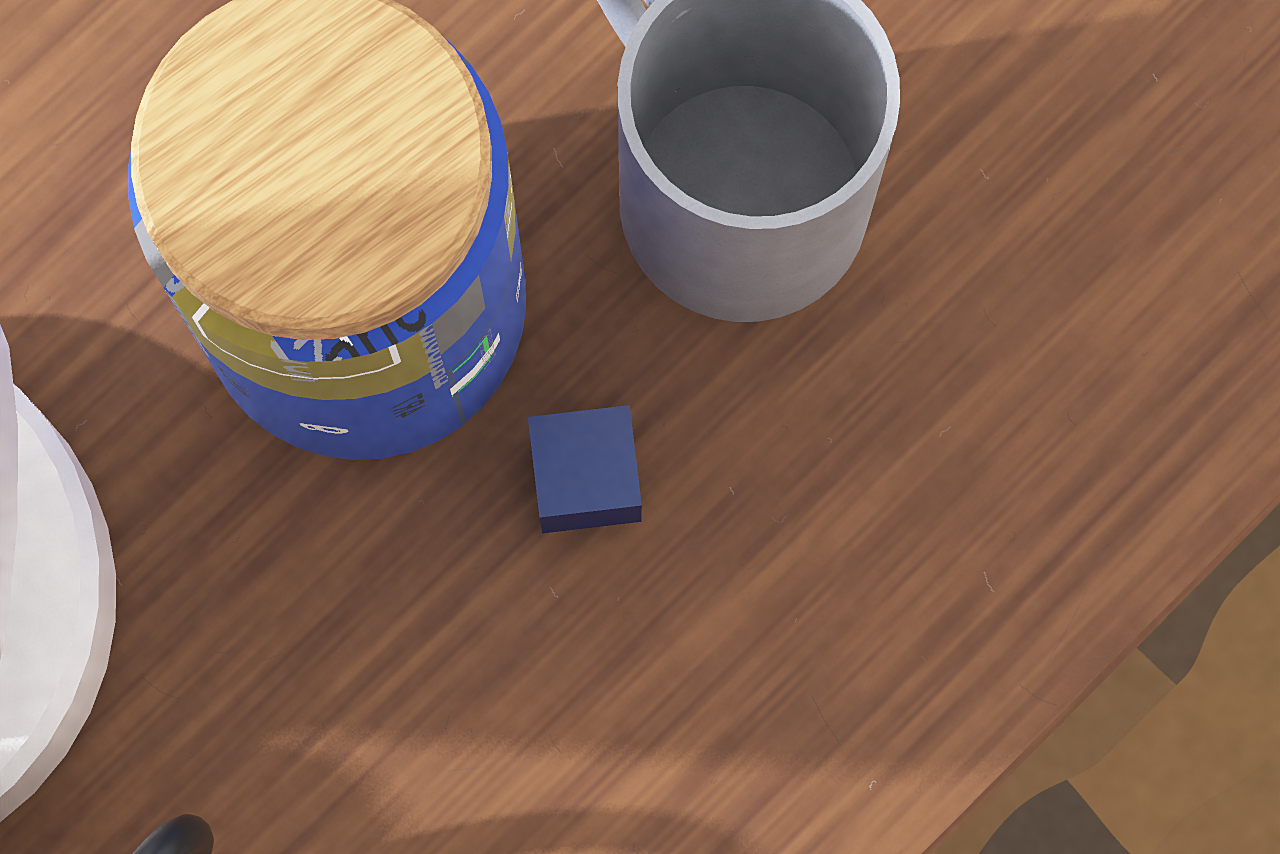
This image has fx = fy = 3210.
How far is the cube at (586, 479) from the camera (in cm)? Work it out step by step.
Real span: about 3.1 cm
Endpoints: (578, 411), (592, 527)
Apparent span = sqrt((592 - 578)^2 + (527 - 411)^2) = 117 px
Distance = focal length * real span / apparent span = 3210 * 3.1 / 117 = 85.1 cm
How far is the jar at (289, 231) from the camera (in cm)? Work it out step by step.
Real span: about 8.3 cm
Endpoints: (143, 252), (513, 200)
Apparent span = sqrt((513 - 143)^2 + (252 - 200)^2) = 374 px
Distance = focal length * real span / apparent span = 3210 * 8.3 / 374 = 71.2 cm
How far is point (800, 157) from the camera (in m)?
0.846
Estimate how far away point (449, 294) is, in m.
0.710
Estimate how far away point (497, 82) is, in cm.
85.4
